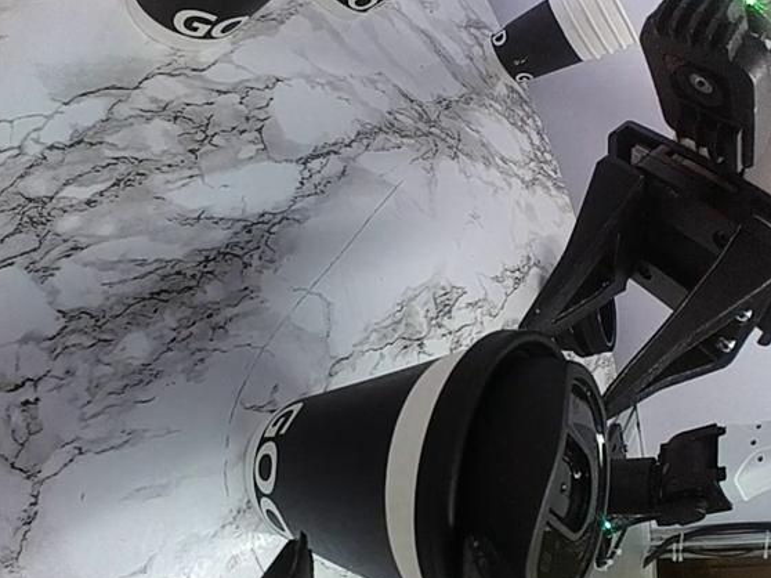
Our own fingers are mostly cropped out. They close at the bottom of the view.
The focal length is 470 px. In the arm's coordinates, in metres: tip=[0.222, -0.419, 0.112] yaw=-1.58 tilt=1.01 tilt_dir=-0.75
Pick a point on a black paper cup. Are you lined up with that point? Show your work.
Black paper cup: at (354, 468)
Going straight down, the gripper lands at: (196, 504)
Gap right in the picture ≈ 0.011 m
Gap up in the picture ≈ 0.020 m
Picture right, in the arm's axes = (cos(yaw), sin(yaw)) = (cos(-1.58), sin(-1.58)) = (-0.009, -1.000)
Picture up, in the arm's axes = (-sin(yaw), cos(yaw)) = (1.000, -0.009)
Move = gap right × picture right + gap up × picture up = 0.011 × (-0.009, -1.000) + 0.020 × (1.000, -0.009) = (0.020, -0.011) m
Goal = tip + move = (0.222, -0.419) + (0.020, -0.011) = (0.242, -0.430) m
Distance to move = √(0.020² + (-0.011)²) = 0.023 m
Lined up (within 0.02 m)? 0.023 ≥ 0.02, so no
